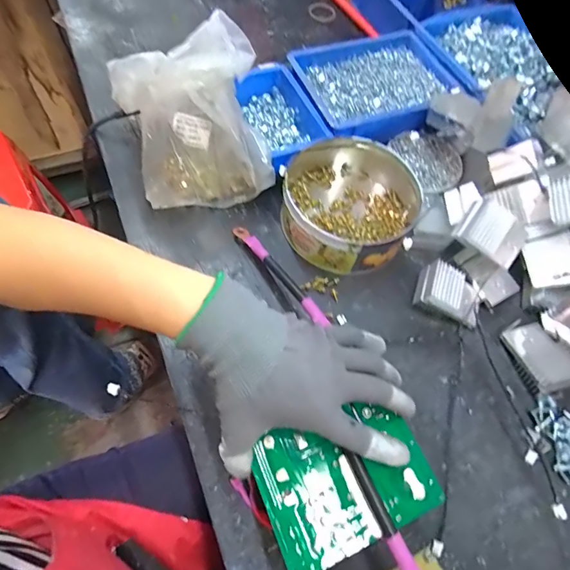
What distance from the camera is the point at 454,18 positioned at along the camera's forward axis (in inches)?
22.43

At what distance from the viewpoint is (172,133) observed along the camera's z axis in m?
0.42

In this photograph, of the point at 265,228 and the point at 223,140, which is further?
the point at 265,228

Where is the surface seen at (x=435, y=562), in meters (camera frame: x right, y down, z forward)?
(0.124, 0.229, 0.326)

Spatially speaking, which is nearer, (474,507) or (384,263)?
(474,507)

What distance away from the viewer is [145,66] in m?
0.36

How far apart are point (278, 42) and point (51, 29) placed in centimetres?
74.3

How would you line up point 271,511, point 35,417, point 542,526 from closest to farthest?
point 271,511 < point 542,526 < point 35,417

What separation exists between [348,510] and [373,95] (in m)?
0.49

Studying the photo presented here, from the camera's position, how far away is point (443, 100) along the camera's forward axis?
501 millimetres

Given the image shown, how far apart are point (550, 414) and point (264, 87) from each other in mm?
507

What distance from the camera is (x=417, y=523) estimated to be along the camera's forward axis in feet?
1.10

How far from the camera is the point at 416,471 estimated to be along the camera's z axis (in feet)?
0.95

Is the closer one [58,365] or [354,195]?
[354,195]

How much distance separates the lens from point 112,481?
1.544 ft

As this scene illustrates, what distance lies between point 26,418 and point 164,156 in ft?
3.01

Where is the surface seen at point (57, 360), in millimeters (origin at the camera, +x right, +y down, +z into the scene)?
(-384, 128, 667)

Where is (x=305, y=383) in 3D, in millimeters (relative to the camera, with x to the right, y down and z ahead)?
(13, 65, 261)

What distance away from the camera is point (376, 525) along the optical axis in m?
0.28

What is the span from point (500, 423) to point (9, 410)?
1.15 metres

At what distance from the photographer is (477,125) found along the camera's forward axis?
433mm

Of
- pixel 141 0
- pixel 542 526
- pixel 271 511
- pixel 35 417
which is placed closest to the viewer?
pixel 271 511

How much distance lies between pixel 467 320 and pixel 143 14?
666 millimetres
